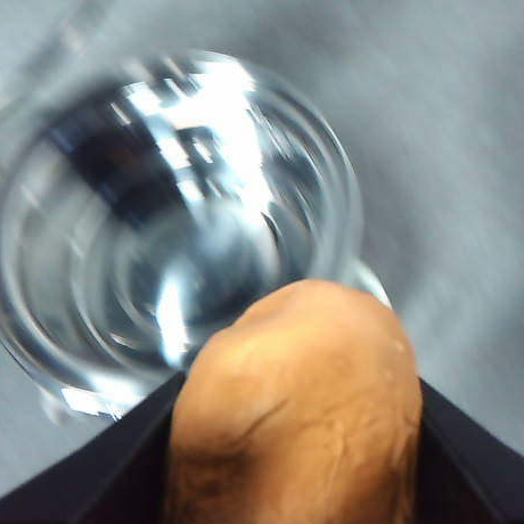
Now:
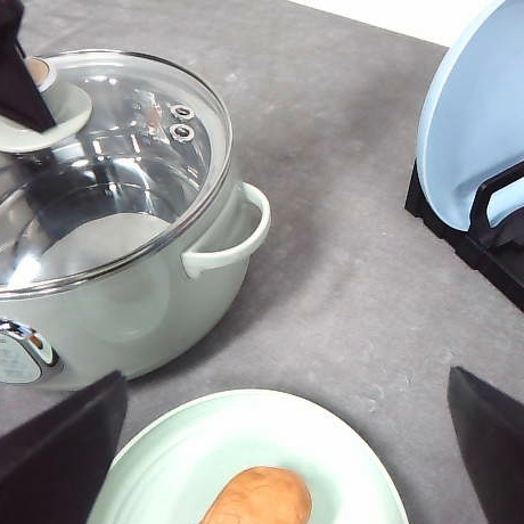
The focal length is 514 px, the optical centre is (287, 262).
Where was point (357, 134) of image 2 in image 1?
[489, 116]
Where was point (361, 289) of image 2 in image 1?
[464, 335]
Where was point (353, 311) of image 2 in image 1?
[452, 360]
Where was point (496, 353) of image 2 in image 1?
out of view
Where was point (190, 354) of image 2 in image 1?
hidden
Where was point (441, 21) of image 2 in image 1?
out of view
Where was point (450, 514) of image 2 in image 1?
out of view
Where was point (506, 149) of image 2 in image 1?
out of view
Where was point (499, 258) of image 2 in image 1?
out of view
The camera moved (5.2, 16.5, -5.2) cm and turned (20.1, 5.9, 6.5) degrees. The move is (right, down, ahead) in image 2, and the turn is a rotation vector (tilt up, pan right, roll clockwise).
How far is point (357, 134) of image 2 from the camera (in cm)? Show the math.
In image 1: (489, 116)
Lens distortion: small
With the camera's turn undone = (489, 116) rotated by (-20.1, -5.9, -6.5) degrees = (416, 284)
Parallax in y = 284 − 134 = 150 px
Pixels from centre = 284 − 262 = 22 px
Depth = (focal length × move down − pixels from centre × move ahead) ÷ parallax = (514 × 16.5 − 22 × (-5.2)) ÷ 150 = (8481 − (-114.4)) ÷ 150 = 8595.4 ÷ 150 = 57.3 cm
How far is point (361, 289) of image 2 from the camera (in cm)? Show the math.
In image 1: (464, 335)
Lens distortion: small
With the camera's turn undone = (464, 335) rotated by (-20.1, -5.9, -6.5) degrees = (441, 511)
Parallax in y = 511 − 289 = 222 px
Pixels from centre = 511 − 262 = 249 px
Depth = (focal length × move down − pixels from centre × move ahead) ÷ parallax = (514 × 16.5 − 249 × (-5.2)) ÷ 222 = (8481 − (-1294.8)) ÷ 222 = 9775.8 ÷ 222 = 44.0 cm
